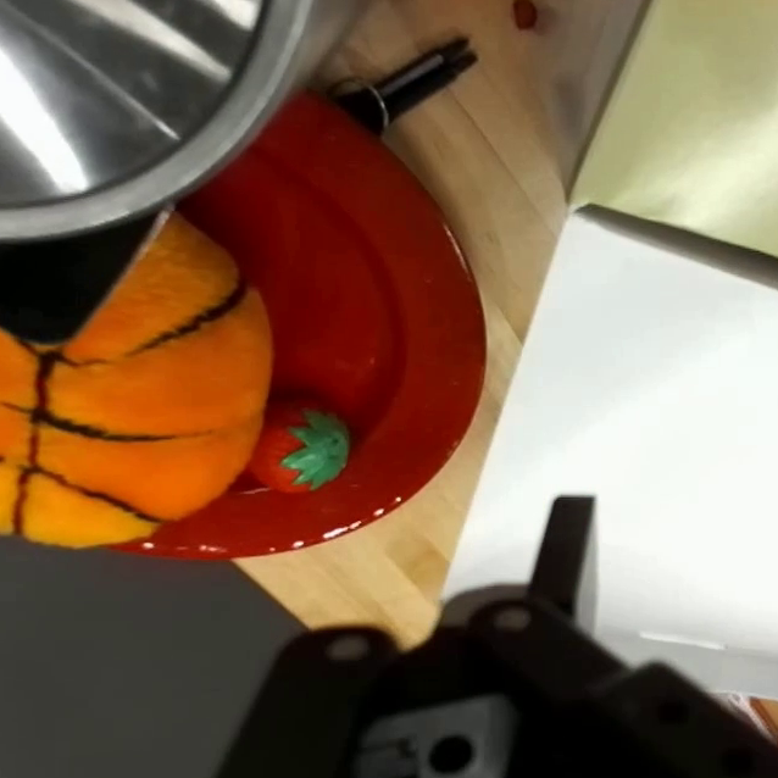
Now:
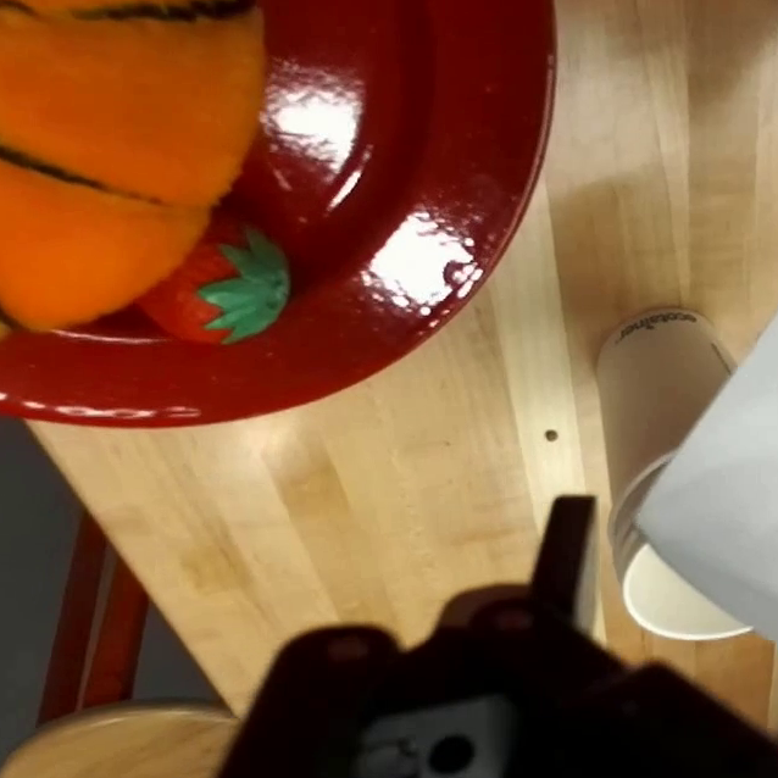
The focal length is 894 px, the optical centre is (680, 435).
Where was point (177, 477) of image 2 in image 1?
[333, 576]
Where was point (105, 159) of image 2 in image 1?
[171, 422]
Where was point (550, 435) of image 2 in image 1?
hidden
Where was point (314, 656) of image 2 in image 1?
on the gripper
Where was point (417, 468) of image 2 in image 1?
hidden
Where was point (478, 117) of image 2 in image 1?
[430, 300]
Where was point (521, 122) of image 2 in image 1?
[458, 295]
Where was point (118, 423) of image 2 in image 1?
[274, 551]
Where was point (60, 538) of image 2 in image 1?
hidden
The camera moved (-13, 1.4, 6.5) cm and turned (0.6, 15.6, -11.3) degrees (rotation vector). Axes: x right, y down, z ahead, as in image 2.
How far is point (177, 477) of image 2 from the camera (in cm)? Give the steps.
Match in image 1: (333, 576)
Lens distortion: small
Without the rotation = (333, 576) rotated by (-0.6, -15.6, 11.3) degrees = (-16, 501)
Disparity in x = -16 - 177 = -193 px
Pixels from centre = -16 - 680 = -696 px
Depth = (focal length * move right - pixels from centre * move ahead) / disparity = (894 * (-13) - (-696) * 6.5) / (-193) = (-11622 - (-4524)) / (-193) = -7098 / (-193) = 36.8 cm
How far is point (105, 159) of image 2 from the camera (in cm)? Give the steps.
Match in image 1: (171, 422)
Lens distortion: small
Without the rotation = (171, 422) rotated by (-0.6, -15.6, 11.3) degrees = (-204, 279)
Disparity in x = -204 - 105 = -309 px
Pixels from centre = -204 - 680 = -884 px
Depth = (focal length * move right - pixels from centre * move ahead) / disparity = (894 * (-13) - (-884) * 6.5) / (-309) = (-11622 - (-5746)) / (-309) = -5876 / (-309) = 19.0 cm
